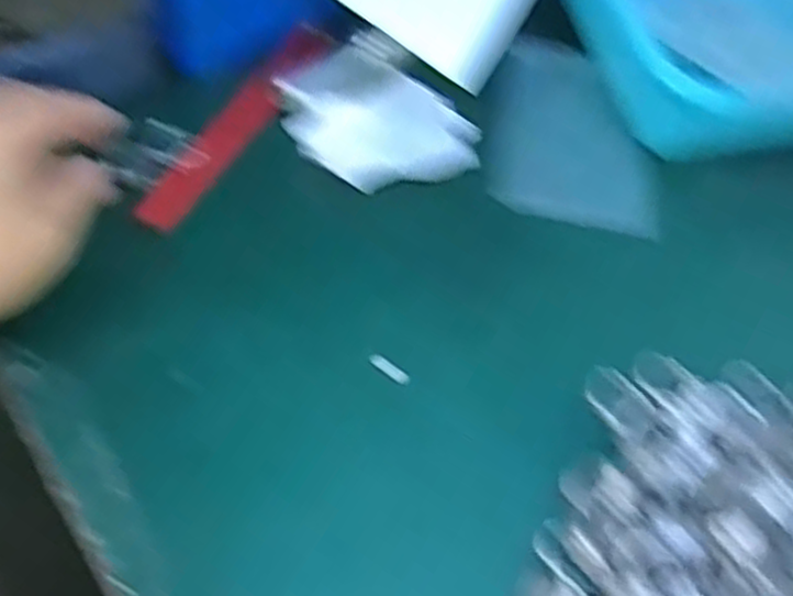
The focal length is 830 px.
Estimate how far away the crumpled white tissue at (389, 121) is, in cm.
44.0
